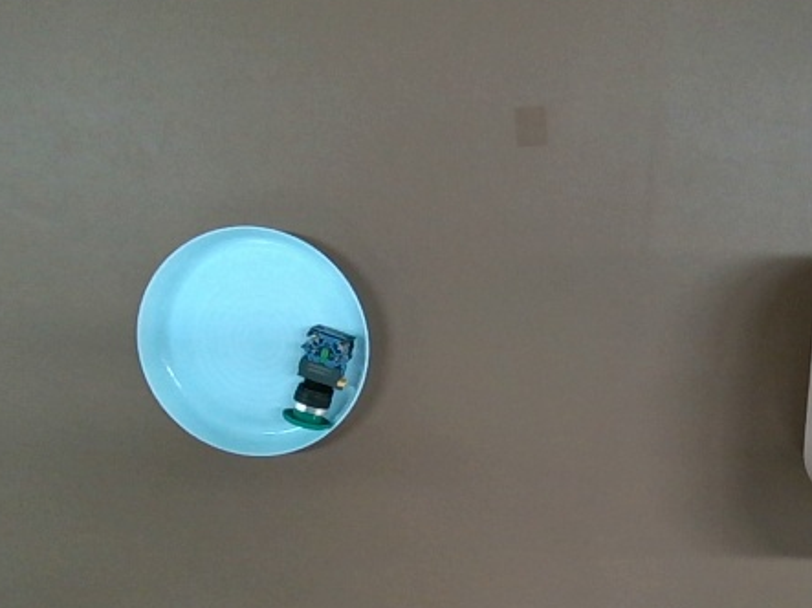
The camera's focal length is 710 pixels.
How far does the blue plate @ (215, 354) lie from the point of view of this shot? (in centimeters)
57.9 centimeters, roughly.

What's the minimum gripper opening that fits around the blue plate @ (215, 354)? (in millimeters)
Probably around 186 millimeters.

